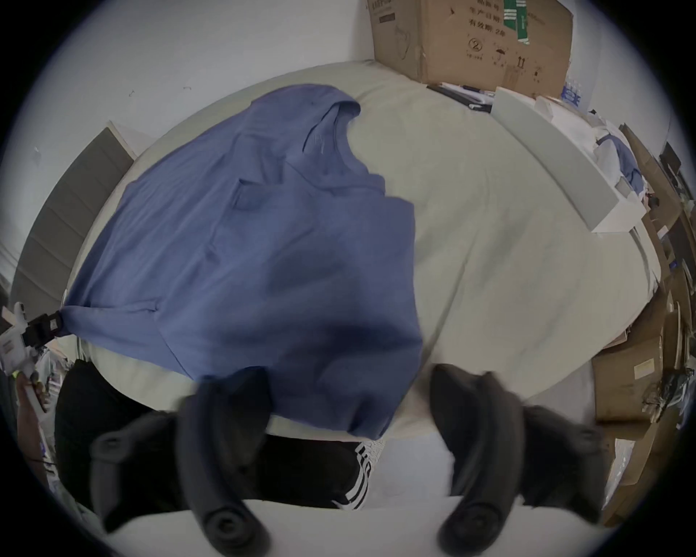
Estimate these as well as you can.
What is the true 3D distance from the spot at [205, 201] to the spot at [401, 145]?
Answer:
269 mm.
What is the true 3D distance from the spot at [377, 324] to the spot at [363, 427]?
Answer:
77 mm.
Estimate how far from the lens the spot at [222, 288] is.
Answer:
192 mm.
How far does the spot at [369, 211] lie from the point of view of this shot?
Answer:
201 mm.
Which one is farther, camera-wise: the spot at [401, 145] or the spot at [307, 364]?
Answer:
The spot at [401, 145].
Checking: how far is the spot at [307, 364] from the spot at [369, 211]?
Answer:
154 mm.
